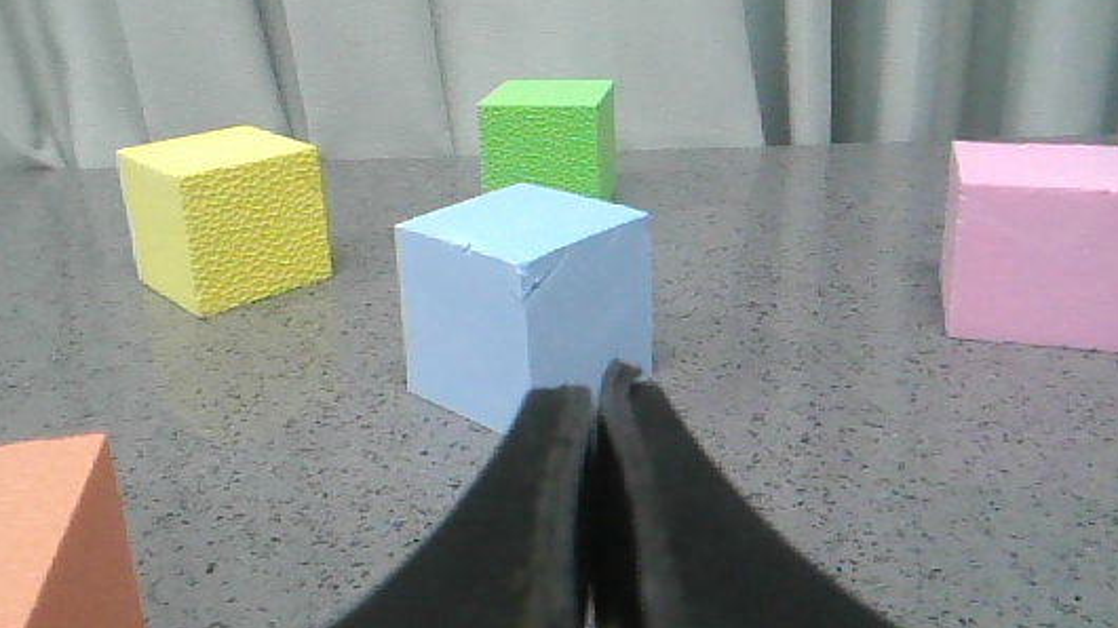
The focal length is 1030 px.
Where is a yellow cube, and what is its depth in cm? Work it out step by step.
Pixel: (226, 211)
Edges: (133, 237), (324, 201)
Span in the image = √((324 - 133)² + (237 - 201)²) = 194 px
True span ≈ 8.2 cm
Distance from the camera = focal length · true span / span in the image = 1030 · 8.2 / 194 = 43.5 cm
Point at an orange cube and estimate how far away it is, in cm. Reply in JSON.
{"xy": [30, 626], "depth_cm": 15.9}
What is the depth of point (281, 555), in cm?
27.0
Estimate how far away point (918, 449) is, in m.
0.31
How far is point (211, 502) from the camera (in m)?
0.29
